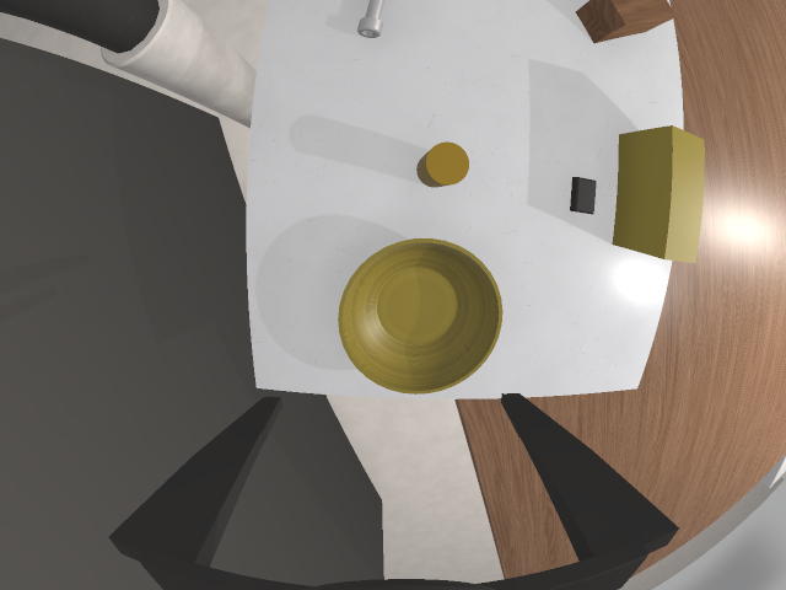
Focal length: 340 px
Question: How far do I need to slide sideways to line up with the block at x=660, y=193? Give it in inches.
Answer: Right by 8.2 inches.

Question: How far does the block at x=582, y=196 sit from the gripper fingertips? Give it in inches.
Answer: ~9.0 inches.

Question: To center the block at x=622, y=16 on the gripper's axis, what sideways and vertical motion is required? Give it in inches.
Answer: Right by 7.3 inches, then up by 10.3 inches.

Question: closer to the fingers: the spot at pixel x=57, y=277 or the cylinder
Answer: The cylinder.

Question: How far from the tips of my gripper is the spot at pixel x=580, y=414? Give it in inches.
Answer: ~11.2 inches.

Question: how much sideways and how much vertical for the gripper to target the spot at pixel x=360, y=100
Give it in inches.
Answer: Left by 0.9 inches, then up by 6.7 inches.

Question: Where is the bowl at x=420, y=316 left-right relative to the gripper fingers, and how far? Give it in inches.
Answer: Right by 1.0 inches.

